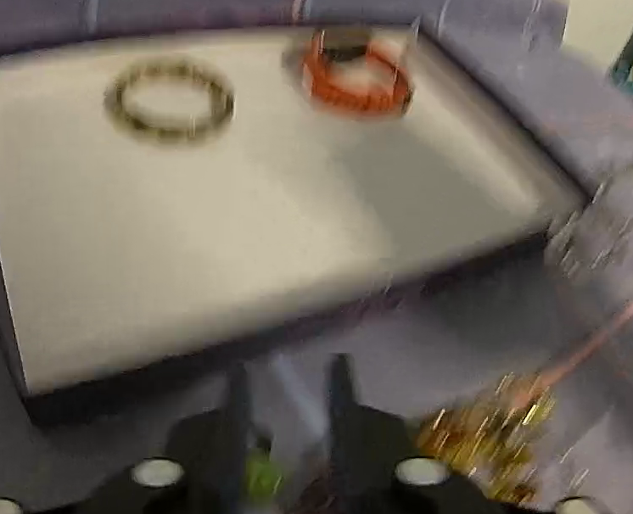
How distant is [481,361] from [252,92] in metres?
0.185

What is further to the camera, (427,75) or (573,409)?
(427,75)

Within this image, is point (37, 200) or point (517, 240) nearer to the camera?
point (37, 200)

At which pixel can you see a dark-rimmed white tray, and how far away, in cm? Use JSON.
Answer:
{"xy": [5, 306], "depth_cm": 13.7}

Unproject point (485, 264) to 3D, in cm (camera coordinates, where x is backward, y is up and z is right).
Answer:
(-22.9, -0.3, 7.7)

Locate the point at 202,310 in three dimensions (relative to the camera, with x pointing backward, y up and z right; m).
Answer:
(-0.187, -0.020, -0.042)

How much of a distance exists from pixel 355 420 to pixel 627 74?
1024mm

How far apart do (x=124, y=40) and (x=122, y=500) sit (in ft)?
0.807

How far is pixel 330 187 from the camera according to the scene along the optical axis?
9.80 inches

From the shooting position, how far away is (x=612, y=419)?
0.211 meters

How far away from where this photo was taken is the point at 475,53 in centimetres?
41.3

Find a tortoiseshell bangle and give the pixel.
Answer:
[170,104]

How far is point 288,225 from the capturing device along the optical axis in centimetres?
22.6

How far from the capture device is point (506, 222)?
0.905 feet

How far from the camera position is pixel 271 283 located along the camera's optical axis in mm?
204

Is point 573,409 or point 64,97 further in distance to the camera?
point 64,97

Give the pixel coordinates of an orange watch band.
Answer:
[357,77]

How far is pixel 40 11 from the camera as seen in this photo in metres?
0.271

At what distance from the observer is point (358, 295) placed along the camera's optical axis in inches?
6.89

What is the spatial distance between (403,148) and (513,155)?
82mm
